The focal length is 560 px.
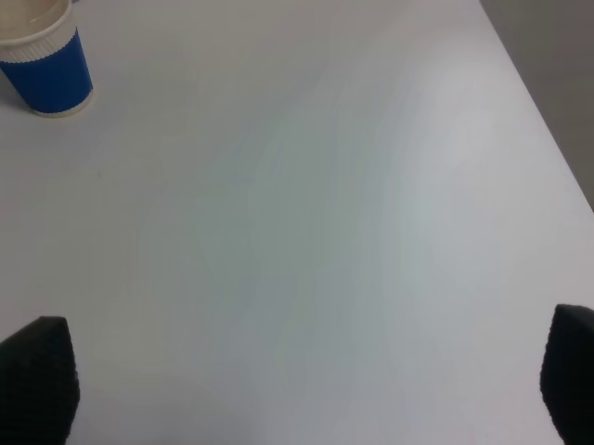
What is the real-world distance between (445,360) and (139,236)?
221 millimetres

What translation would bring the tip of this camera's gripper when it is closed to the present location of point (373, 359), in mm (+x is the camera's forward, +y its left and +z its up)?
(217, -43, -50)

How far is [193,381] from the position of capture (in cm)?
33.2

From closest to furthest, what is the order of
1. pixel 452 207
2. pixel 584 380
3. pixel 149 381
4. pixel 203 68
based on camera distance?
pixel 584 380
pixel 149 381
pixel 452 207
pixel 203 68

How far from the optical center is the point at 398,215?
1.316ft

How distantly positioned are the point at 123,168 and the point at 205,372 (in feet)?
0.606

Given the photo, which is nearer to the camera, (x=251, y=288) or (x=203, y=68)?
(x=251, y=288)

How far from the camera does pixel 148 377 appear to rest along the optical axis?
33.4 centimetres

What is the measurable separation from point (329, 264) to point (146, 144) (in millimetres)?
186

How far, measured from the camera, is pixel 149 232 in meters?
0.399

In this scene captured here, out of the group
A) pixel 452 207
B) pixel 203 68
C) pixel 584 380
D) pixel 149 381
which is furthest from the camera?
pixel 203 68

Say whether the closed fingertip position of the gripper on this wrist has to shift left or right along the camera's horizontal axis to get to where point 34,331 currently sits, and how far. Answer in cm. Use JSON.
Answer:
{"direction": "left", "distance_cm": 5.4}

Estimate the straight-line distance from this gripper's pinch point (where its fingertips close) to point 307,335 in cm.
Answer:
23.1

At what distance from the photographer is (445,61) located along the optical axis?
503mm

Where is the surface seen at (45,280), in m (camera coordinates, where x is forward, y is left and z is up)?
(0.377, 0.166, -0.036)

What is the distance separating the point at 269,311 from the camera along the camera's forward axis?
358 millimetres

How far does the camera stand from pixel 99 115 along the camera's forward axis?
0.474 m

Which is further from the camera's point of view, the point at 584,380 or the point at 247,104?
the point at 247,104

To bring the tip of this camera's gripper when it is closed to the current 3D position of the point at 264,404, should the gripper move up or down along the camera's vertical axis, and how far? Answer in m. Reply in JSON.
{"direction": "down", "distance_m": 0.072}

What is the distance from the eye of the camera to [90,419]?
32.0cm

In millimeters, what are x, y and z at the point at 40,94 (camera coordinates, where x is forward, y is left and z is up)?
(451, 203, 105)

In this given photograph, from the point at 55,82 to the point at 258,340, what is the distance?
0.267m

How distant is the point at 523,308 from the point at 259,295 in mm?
168

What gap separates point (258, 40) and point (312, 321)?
0.979 feet

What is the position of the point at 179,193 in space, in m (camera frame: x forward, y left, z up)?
(0.419, 0.086, 0.024)

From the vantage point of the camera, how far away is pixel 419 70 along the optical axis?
497mm

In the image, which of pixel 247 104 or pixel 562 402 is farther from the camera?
pixel 247 104
